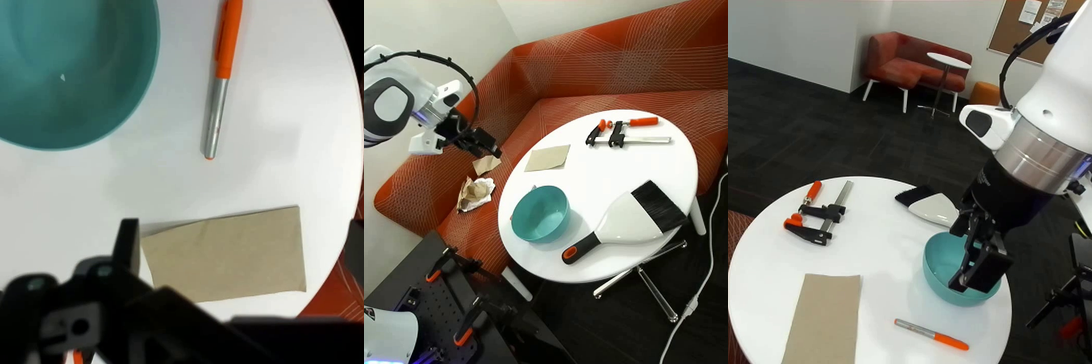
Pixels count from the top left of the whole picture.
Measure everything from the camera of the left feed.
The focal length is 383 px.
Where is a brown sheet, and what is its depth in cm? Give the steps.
Position in the image: (231, 256)
Edge pixels: (148, 265), (302, 248)
Size in the image = √((302 − 148)² + (265 − 248)²) = 155 px
Actual size ≈ 16.9 cm
Distance = focal length × actual size ÷ size in the image = 383 × 16.9 ÷ 155 = 41.8 cm
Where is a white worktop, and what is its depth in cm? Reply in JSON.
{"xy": [51, 209], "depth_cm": 40.0}
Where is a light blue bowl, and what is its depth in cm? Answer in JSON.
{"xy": [36, 99], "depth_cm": 32.3}
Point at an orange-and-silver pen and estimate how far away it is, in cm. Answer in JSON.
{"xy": [222, 78], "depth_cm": 32.7}
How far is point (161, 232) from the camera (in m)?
0.408
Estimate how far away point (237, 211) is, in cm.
39.5
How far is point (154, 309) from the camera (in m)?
0.090
